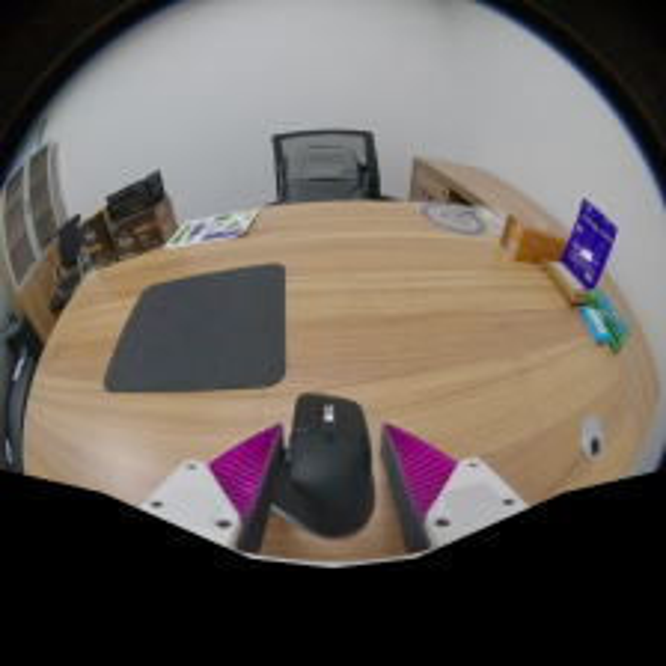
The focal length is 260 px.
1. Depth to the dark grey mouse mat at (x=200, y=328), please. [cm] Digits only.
29
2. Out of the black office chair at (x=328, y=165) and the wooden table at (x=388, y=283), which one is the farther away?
black office chair
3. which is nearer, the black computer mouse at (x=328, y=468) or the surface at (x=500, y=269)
black computer mouse at (x=328, y=468)
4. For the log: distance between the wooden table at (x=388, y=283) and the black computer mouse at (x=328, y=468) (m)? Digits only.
0.26
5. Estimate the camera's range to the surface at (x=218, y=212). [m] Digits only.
1.52
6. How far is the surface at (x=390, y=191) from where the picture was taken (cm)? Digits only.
154
